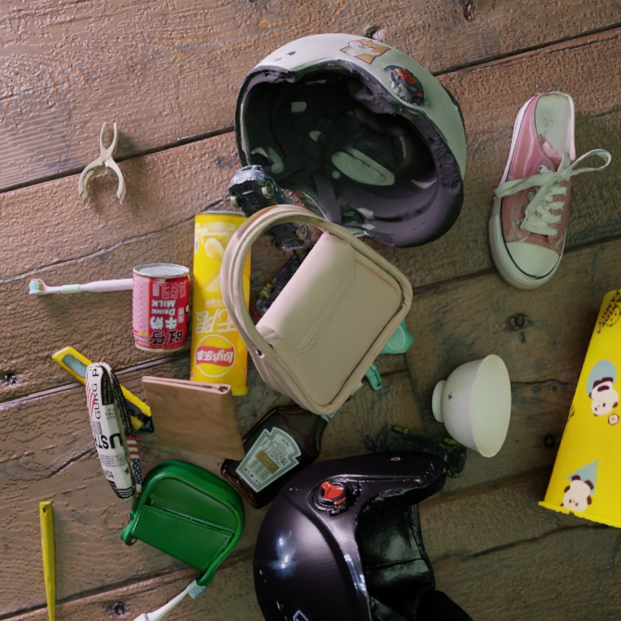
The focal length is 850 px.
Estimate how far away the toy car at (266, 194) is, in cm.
97.4
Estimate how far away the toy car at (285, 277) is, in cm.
101.4
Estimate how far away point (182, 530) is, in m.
0.967
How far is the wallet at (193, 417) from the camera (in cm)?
98.1
